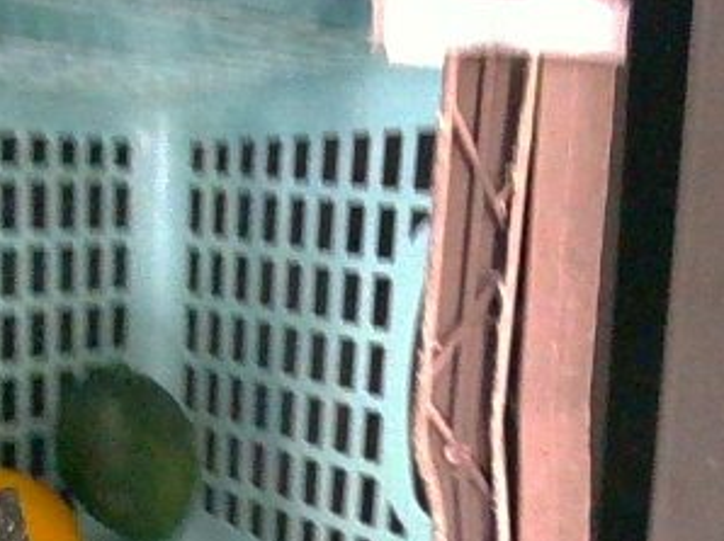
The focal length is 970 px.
Input: What distance is there between the spot located at (x=538, y=350) and the avocado located at (x=125, y=452)? Answer in inches. Round it. Write numbers in words.
Output: Eleven inches
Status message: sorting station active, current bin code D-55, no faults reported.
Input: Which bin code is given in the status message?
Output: D-55.
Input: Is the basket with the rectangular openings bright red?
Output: No, it is light blue-green.
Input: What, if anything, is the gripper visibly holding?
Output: Nothing visible.
Input: Estimate depth: the spot located at (x=538, y=350). Answer in inches. Round it. Write numbers in words.
Output: Six inches
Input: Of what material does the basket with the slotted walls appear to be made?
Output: Plastic.
